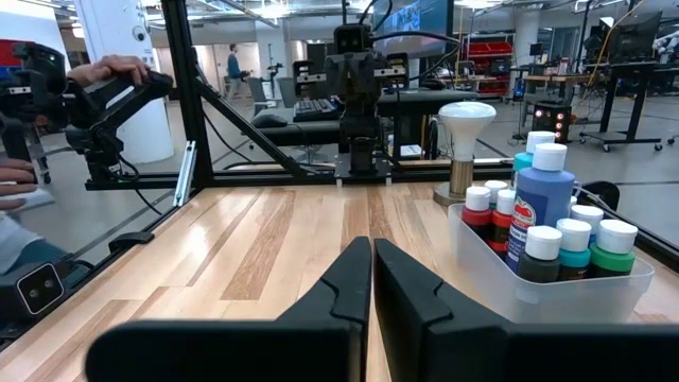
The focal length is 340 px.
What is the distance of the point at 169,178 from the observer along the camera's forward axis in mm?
804

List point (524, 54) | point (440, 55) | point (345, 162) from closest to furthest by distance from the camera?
point (345, 162), point (440, 55), point (524, 54)

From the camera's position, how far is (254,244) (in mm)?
515

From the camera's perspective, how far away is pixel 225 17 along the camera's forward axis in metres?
4.159

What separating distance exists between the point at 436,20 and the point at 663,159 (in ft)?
12.548

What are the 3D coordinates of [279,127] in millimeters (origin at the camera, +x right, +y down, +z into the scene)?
(-201, -217, 1148)

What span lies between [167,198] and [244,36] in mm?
4061

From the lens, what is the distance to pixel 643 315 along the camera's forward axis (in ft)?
1.127

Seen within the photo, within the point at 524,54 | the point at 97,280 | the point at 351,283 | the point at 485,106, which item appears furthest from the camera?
the point at 524,54

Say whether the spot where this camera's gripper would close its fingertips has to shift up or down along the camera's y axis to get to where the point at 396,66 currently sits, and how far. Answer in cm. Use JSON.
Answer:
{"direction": "up", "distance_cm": 21.9}

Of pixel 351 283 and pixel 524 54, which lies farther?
pixel 524 54

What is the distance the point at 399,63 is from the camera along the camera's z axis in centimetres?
54.7

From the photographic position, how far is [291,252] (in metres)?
0.489

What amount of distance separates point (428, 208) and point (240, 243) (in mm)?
324

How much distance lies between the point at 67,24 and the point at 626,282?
5.081 metres

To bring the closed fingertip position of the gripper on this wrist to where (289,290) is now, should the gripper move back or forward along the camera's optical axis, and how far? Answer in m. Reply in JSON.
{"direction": "forward", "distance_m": 0.297}

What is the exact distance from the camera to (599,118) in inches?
178.25

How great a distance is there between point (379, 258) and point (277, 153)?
68.8cm

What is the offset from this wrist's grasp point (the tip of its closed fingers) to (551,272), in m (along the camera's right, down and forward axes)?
(0.174, 0.050, 0.191)

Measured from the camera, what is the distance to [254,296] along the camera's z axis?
396mm

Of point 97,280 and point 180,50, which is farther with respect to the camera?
point 180,50

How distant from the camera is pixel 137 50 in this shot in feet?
9.897

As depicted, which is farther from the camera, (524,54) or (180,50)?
(524,54)

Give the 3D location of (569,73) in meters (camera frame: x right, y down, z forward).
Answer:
(2.657, -1.387, 3.979)

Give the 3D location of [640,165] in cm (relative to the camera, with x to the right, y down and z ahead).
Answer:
(287.4, -27.1, 328.2)

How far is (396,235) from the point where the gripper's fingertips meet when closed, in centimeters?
42.5
